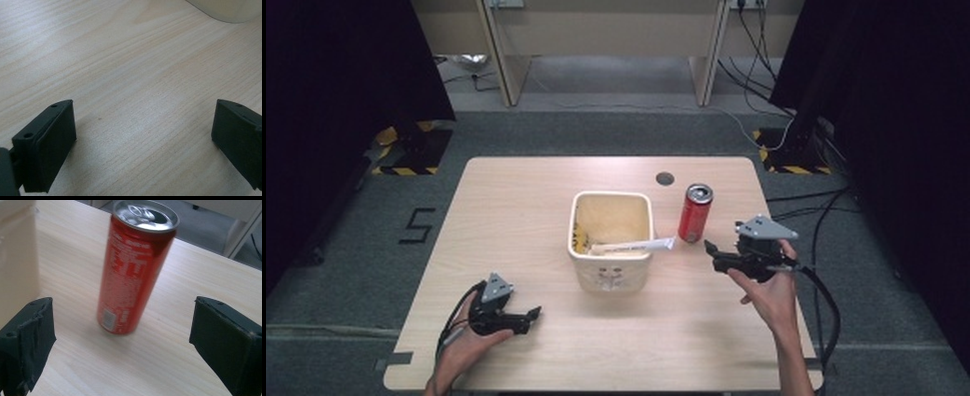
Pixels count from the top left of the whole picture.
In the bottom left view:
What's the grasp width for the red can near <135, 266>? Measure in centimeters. Roughly 5.1 cm.
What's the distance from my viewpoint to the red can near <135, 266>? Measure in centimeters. Around 17.1 cm.
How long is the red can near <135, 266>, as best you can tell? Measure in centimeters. I'd say 14.9 cm.
